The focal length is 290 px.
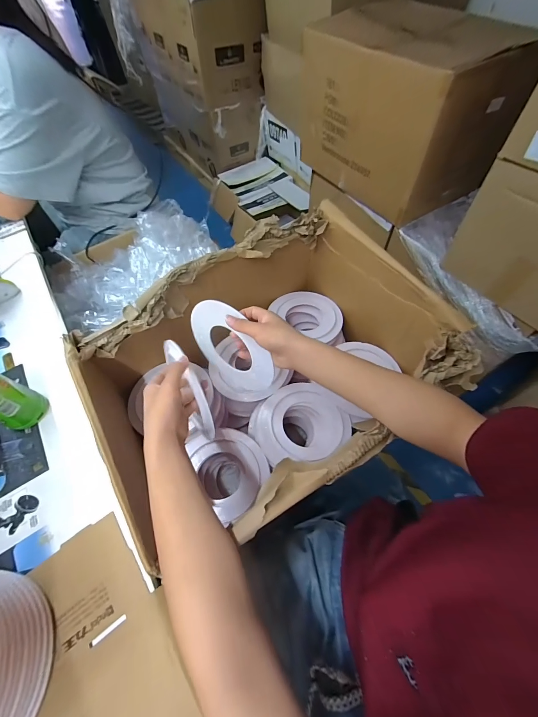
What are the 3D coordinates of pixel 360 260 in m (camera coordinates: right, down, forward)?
(0.199, -0.215, 0.642)

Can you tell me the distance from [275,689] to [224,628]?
6.3 cm

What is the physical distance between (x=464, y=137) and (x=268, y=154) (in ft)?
4.280

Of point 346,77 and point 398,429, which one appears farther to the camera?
point 346,77

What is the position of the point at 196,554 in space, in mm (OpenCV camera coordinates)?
(-77, 208, 312)

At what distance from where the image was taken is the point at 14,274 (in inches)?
27.24

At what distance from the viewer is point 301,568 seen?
1.480 feet

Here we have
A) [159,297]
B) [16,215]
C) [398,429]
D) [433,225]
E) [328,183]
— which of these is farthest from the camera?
[328,183]

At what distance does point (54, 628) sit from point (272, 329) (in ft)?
1.494

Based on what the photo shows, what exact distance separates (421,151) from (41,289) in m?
1.054

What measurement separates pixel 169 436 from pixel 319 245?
575 mm

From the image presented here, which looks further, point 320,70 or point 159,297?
point 320,70

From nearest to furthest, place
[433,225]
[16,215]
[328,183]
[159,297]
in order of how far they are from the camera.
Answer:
[159,297]
[16,215]
[433,225]
[328,183]

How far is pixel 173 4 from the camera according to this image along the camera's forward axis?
1366mm

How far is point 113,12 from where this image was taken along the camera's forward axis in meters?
1.817

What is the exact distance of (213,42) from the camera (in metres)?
1.427

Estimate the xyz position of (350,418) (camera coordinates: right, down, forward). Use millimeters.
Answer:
(183, 135, 658)

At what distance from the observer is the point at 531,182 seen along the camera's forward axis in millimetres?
627

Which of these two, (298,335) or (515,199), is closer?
(298,335)

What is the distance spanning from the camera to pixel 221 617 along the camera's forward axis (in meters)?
0.286

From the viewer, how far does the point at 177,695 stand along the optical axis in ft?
1.048

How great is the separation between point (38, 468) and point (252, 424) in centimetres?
38.4

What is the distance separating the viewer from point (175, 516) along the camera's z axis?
12.98 inches
